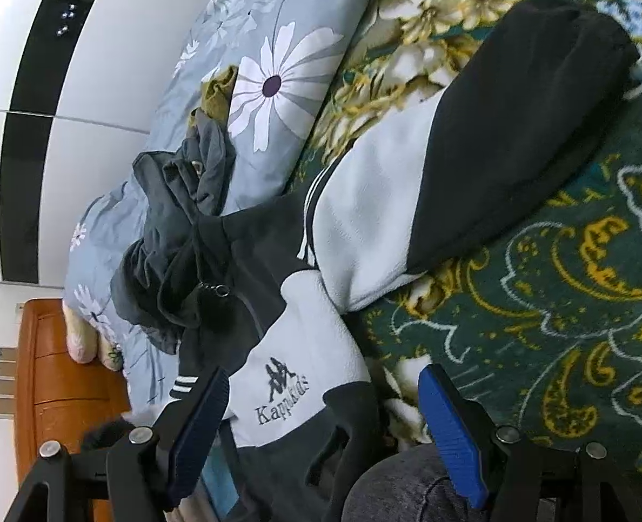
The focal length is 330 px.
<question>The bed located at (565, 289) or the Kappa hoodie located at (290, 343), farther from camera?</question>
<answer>Kappa hoodie</answer>
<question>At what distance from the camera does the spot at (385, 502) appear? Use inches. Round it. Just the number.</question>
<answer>6</answer>
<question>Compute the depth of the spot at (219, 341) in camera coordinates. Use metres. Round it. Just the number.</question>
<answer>0.48</answer>
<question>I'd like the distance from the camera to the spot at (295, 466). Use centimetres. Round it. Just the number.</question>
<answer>34</answer>
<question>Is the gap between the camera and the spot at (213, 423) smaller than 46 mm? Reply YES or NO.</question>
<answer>NO</answer>
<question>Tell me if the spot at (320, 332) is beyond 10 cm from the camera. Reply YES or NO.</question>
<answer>YES</answer>
